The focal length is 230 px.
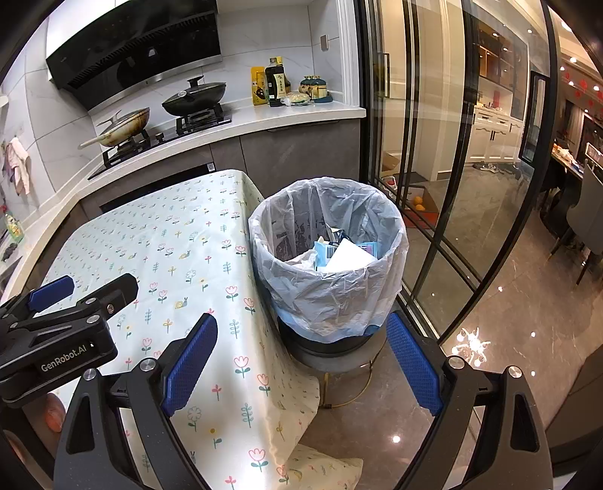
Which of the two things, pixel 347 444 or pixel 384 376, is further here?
pixel 384 376

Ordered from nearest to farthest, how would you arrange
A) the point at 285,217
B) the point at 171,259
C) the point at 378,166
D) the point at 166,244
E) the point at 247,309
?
the point at 247,309 → the point at 171,259 → the point at 166,244 → the point at 285,217 → the point at 378,166

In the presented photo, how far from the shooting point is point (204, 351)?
97 millimetres

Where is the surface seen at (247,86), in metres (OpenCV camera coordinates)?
(-0.326, -0.969, 1.075)

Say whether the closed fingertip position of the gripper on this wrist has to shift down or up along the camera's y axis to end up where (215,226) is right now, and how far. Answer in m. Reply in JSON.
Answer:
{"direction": "up", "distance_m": 0.084}

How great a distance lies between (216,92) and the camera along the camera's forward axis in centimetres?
81.1

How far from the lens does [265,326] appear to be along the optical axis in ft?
0.978

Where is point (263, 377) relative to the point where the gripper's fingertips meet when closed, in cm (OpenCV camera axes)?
(-4.0, 8.6, 7.7)

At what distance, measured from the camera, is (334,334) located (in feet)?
1.161

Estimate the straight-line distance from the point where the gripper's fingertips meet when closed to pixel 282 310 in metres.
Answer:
0.247

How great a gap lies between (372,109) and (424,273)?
0.722m

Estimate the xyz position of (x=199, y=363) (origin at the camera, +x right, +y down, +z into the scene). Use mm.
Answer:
(-47, 50, 90)

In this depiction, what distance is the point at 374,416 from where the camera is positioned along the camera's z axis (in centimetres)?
71.3

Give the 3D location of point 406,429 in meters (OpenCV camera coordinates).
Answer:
(0.400, 0.682, 0.648)

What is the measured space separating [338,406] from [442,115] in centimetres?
107.0

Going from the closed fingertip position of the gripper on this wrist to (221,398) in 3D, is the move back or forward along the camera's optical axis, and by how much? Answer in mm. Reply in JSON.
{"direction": "forward", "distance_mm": 57}

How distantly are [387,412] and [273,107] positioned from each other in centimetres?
141.8

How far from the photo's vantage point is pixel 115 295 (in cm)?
10.1

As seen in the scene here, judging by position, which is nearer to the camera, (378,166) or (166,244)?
(166,244)

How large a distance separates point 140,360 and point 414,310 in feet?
3.526

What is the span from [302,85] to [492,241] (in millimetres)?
1158

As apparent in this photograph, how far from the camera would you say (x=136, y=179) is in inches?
29.08

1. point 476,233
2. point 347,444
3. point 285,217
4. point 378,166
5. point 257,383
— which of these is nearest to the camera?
point 257,383

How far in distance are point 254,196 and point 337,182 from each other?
270 millimetres

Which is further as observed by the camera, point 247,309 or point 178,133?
point 178,133

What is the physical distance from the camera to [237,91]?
3.551 feet

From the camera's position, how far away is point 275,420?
0.179 meters
